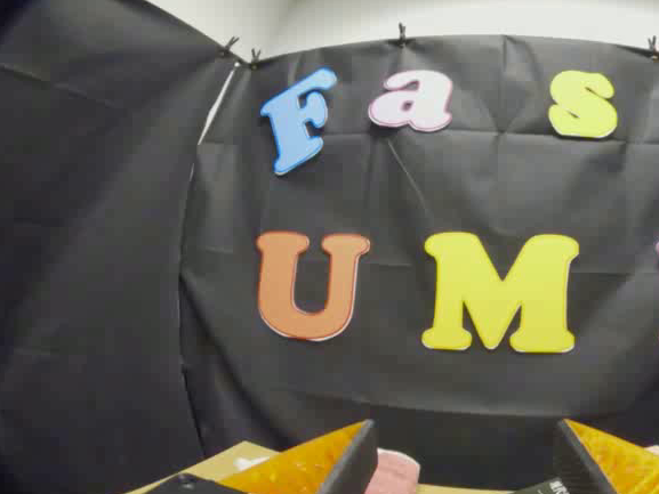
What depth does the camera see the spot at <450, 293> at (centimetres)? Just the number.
79.2
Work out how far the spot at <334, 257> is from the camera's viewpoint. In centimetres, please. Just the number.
94.7
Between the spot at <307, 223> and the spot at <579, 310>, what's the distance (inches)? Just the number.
28.8
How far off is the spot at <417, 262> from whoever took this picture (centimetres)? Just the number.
84.5
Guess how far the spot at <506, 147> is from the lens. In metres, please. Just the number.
0.803
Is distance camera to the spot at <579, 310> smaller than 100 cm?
yep
